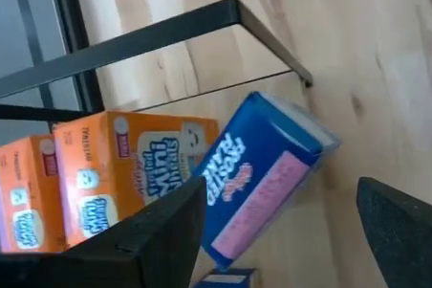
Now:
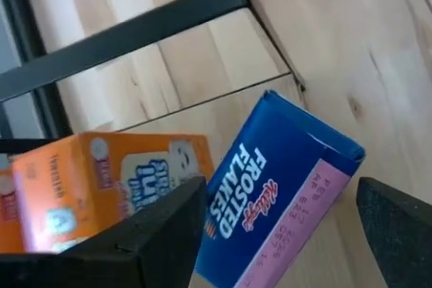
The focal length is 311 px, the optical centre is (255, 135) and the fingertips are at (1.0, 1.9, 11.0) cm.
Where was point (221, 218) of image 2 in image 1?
[208, 190]
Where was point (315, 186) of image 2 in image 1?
[280, 171]
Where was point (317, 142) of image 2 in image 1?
[285, 137]
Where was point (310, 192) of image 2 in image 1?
[276, 176]
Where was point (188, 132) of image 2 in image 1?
[200, 116]
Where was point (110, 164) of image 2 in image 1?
[129, 138]
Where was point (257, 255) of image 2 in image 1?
[231, 221]
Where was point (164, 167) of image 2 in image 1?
[175, 145]
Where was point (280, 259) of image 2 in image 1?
[250, 225]
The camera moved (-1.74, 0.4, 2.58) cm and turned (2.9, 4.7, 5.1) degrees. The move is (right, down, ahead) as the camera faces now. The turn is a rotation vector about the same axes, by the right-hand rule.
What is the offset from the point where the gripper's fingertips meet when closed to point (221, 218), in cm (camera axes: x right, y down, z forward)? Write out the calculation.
Same point in image 1: (208, 190)
Lens distortion: small
Corrected for the turn = (208, 190) rotated by (-2.9, -4.7, -5.1) degrees = (187, 213)
Shift in x = 187 - 221 = -34 px
Pixels from centre = 187 - 255 = -68 px
Depth = (focal length * move right - pixels from centre * move ahead) / shift = (311 * (-1.74) - (-68) * 2.58) / (-34) = (-541.14 - (-175.44)) / (-34) = -365.7 / (-34) = 10.8 cm
Right of the camera = (x - centre x) * depth / focal length = (221 - 255) * 10.8 / 311 = -1.2 cm
Down from the camera = (y - centre y) * depth / focal length = (218 - 135) * 10.8 / 311 = 2.9 cm
Offset = (right, down, depth) - fingertips = (-1.2, 2.9, 10.8) - (1.0, 1.9, 11.0) = (-2.2, 1.0, -0.2) cm
Between the fingers? maybe
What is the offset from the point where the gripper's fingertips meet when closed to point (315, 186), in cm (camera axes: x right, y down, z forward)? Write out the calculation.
Same point in image 1: (280, 171)
Lens distortion: small
Corrected for the turn = (280, 171) rotated by (-2.9, -4.7, -5.1) degrees = (258, 186)
Shift in x = 258 - 315 = -57 px
Pixels from centre = 258 - 255 = 3 px
Depth = (focal length * move right - pixels from centre * move ahead) / shift = (311 * (-1.74) - 3 * 2.58) / (-57) = (-541.14 - 7.74) / (-57) = -548.88 / (-57) = 9.6 cm
Right of the camera = (x - centre x) * depth / focal length = (315 - 255) * 9.6 / 311 = 1.9 cm
Down from the camera = (y - centre y) * depth / focal length = (186 - 135) * 9.6 / 311 = 1.6 cm
Offset = (right, down, depth) - fingertips = (1.9, 1.6, 9.6) - (1.0, 1.9, 11.0) = (0.9, -0.3, -1.4) cm
Between the fingers? yes
